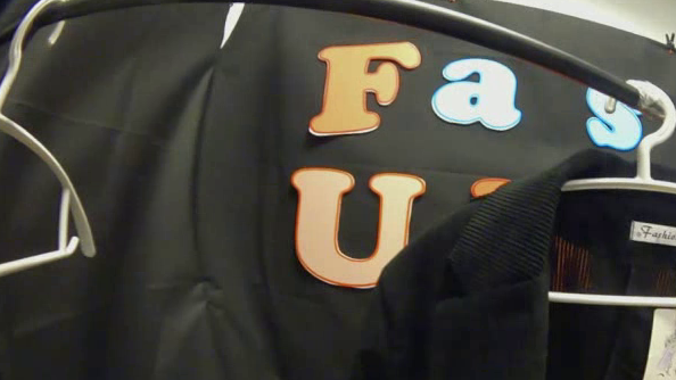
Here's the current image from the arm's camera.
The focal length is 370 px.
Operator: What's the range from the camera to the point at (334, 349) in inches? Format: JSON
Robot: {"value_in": 33.8}
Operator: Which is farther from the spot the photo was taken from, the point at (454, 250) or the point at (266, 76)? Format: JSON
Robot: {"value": "point at (266, 76)"}
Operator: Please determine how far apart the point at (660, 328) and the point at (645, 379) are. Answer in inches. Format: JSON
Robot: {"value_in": 1.8}
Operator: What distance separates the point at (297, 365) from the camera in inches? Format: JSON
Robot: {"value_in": 34.8}
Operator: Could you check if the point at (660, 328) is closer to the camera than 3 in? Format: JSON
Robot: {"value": false}
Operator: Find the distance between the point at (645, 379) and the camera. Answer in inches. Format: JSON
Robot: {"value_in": 5.8}
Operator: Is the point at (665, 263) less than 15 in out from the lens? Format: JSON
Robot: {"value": true}
